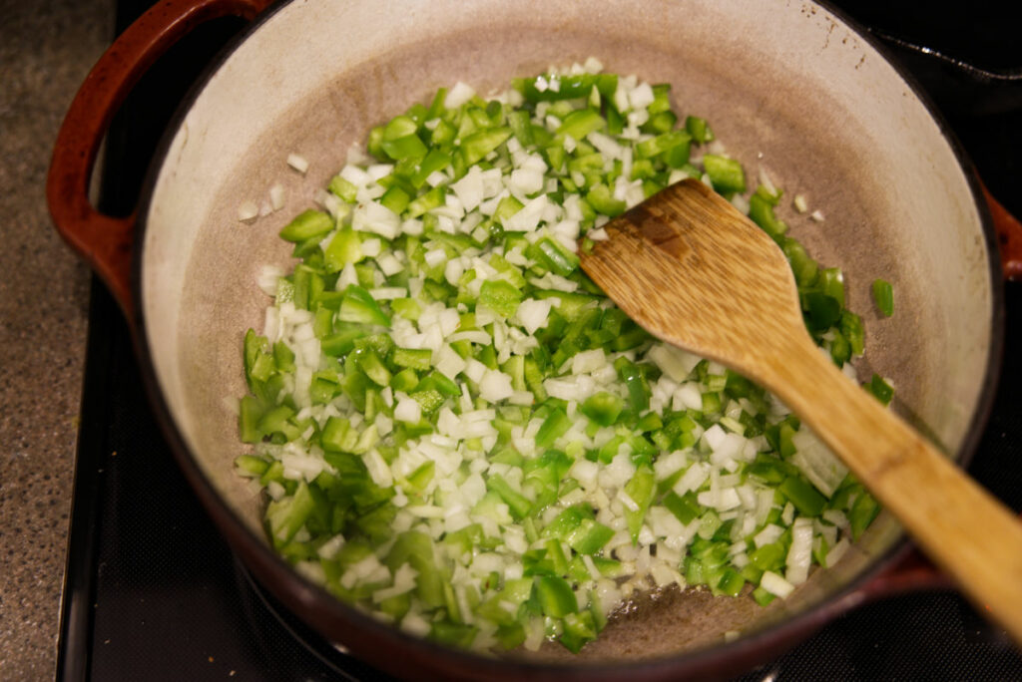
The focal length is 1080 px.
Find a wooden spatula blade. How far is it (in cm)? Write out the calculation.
Pixel: (700, 269)
Opposite edges: (606, 228), (798, 327)
Span in pixels = √((798 − 606)² + (327 − 228)²) = 216 px
True span ≈ 6.8 cm
Depth = focal length × true span / span in pixels = 1080 × 6.8 / 216 = 34.0 cm
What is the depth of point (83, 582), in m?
0.319
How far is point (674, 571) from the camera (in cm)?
33.5
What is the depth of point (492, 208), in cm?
37.3
